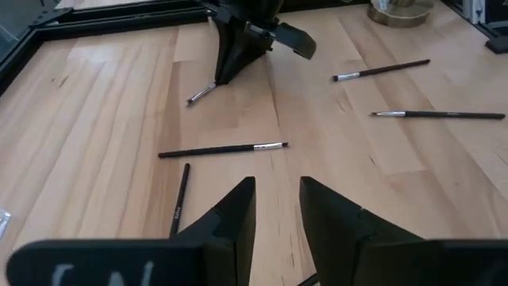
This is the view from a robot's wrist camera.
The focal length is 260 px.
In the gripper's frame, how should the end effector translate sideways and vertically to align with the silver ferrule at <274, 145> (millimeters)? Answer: Shift 9 mm to the right and 40 mm down.
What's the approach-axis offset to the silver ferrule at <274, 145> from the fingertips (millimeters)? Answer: 165 mm more.
